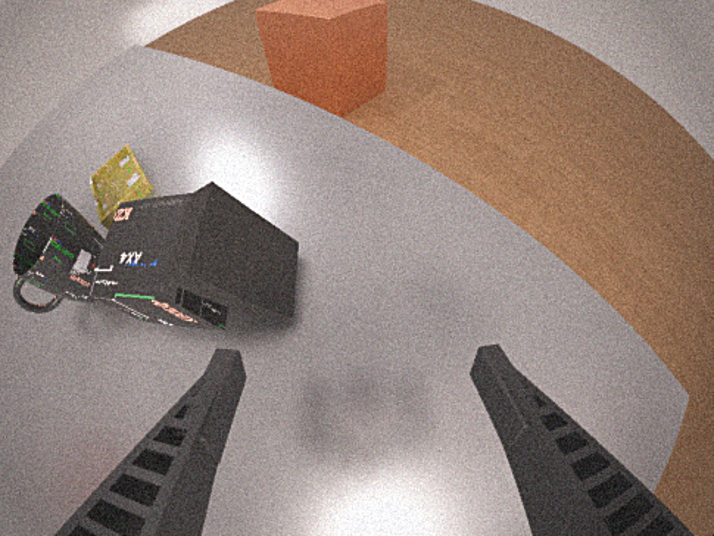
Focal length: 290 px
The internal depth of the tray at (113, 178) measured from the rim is 14 mm.
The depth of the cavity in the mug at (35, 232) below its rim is 91 mm.
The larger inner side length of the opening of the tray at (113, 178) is 110 mm.
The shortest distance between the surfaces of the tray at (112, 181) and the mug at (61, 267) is 16 mm.
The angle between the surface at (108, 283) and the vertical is 90°.
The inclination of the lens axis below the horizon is 66°.
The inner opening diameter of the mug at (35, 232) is 87 mm.
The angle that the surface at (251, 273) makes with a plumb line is 26°.
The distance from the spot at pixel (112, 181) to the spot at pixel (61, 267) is 187 mm.
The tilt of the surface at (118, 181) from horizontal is 0°.
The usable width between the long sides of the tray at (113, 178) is 69 mm.
